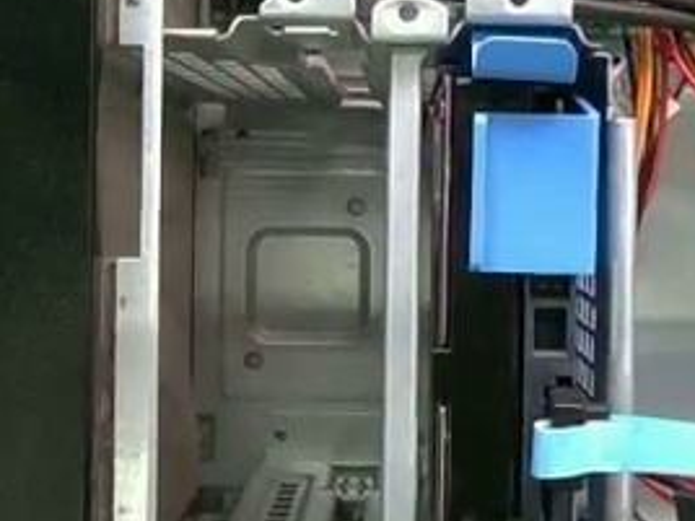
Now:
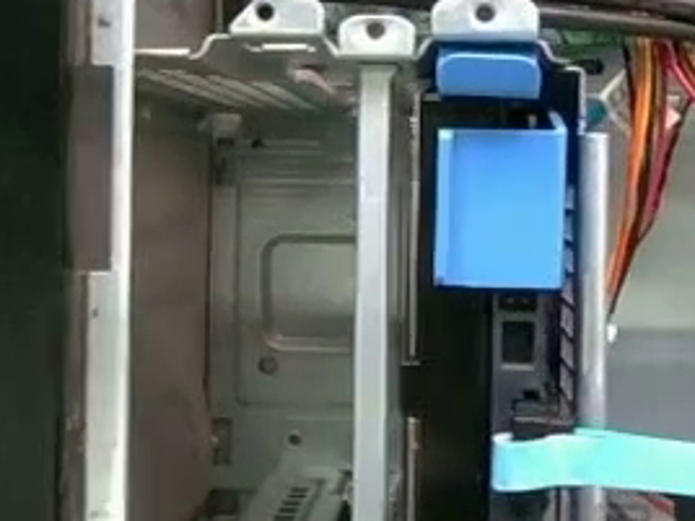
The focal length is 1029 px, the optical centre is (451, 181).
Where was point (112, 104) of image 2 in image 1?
[143, 86]
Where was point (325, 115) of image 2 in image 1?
[314, 105]
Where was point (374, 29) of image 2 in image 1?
[407, 12]
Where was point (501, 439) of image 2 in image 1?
[541, 425]
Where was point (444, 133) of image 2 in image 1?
[479, 117]
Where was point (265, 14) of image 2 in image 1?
out of view
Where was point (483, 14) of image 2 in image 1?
out of view
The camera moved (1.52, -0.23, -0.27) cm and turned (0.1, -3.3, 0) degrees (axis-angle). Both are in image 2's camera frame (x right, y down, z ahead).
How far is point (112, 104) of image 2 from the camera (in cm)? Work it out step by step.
Same point in image 1: (143, 86)
Lens distortion: small
With the camera's turn undone = (143, 86) rotated by (-0.1, 3.3, 0) degrees = (207, 89)
Disparity in x = 207 - 112 = 95 px
Pixels from centre = 207 - 451 = -244 px
Depth = (focal length * move right - pixels from centre * move ahead) / disparity = (1029 * 1.52 - (-244) * (-0.27)) / 95 = (1564.08 - 65.88) / 95 = 1498.2 / 95 = 15.8 cm
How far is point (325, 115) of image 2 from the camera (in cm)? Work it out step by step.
Same point in image 1: (314, 105)
Lens distortion: small
With the camera's turn undone = (314, 105) rotated by (-0.1, 3.3, 0) degrees = (374, 107)
Disparity in x = 374 - 325 = 49 px
Pixels from centre = 374 - 451 = -77 px
Depth = (focal length * move right - pixels from centre * move ahead) / disparity = (1029 * 1.52 - (-77) * (-0.27)) / 49 = (1564.08 - 20.79) / 49 = 1543.29 / 49 = 31.5 cm
